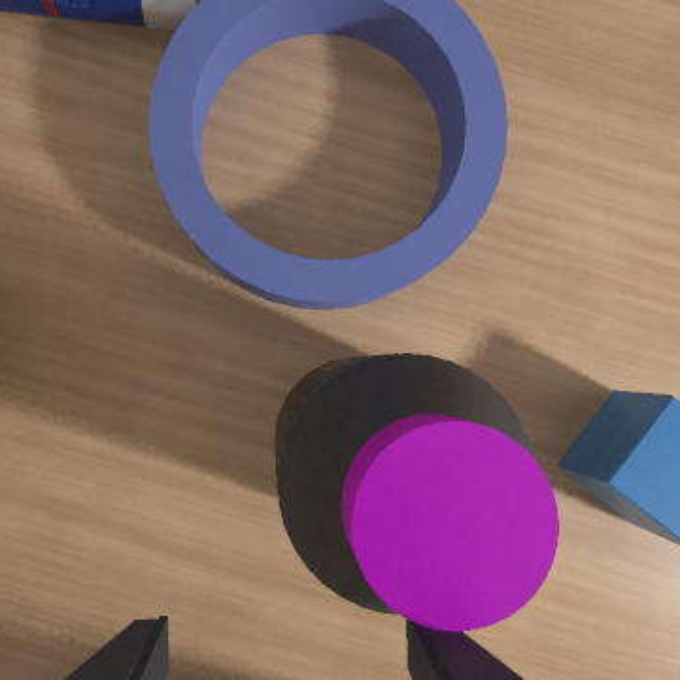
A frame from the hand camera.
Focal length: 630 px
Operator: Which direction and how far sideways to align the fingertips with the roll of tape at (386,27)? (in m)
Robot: Probably 0.030 metres to the right.
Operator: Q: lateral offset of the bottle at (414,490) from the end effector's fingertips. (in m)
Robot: Roughly 0.018 metres to the right for the bottle at (414,490).
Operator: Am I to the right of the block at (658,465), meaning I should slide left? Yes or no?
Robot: no
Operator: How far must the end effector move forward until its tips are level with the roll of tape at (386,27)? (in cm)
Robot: About 7.5 centimetres.
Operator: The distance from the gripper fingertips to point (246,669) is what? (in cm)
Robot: About 9.8 centimetres straight-line.
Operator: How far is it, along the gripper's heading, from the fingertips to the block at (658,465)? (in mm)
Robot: 58 millimetres forward.
